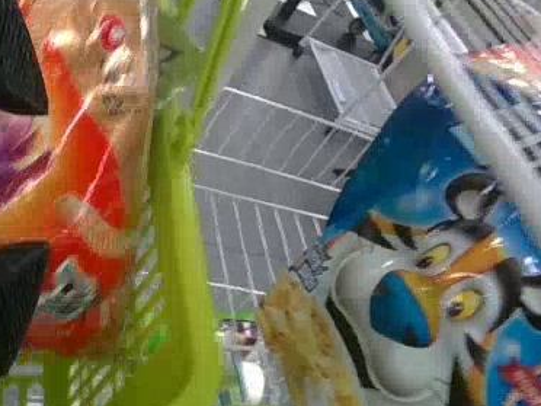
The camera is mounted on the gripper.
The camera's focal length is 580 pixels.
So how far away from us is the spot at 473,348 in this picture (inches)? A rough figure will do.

I'd estimate 14 inches.

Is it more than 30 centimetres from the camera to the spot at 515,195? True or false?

false

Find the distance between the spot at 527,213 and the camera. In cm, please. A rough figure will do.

It's roughly 20 centimetres from the lens.

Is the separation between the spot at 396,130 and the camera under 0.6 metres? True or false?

true

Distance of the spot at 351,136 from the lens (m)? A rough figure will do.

2.35 metres, roughly.

